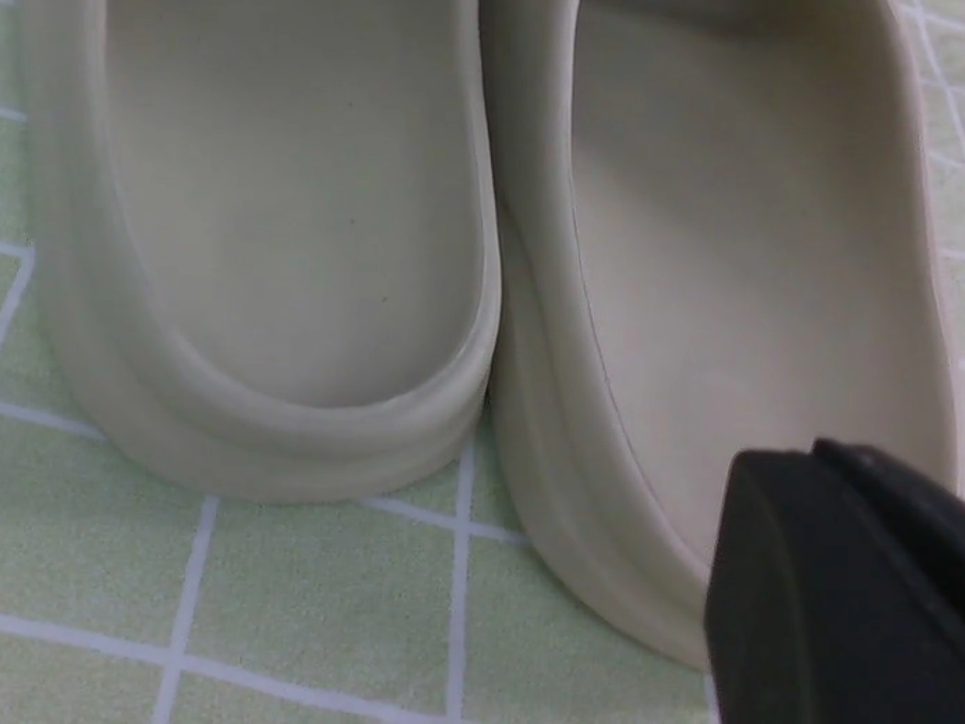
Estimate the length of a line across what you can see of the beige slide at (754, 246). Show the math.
Actual size ≈ 9.3 cm
Opposite edges: (502, 254), (928, 241)
Apparent size = √((928 − 502)² + (254 − 241)²) = 426 px
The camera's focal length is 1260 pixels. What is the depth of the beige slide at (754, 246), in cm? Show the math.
Distance = focal length × actual size ÷ apparent size = 1260 × 9.3 ÷ 426 = 27.5 cm
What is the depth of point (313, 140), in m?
0.274
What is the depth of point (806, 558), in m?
0.096
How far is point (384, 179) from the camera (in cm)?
26.6
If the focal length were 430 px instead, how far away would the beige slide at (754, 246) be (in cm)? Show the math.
Distance = focal length × actual size ÷ apparent size = 430 × 9.3 ÷ 426 = 9.4 cm
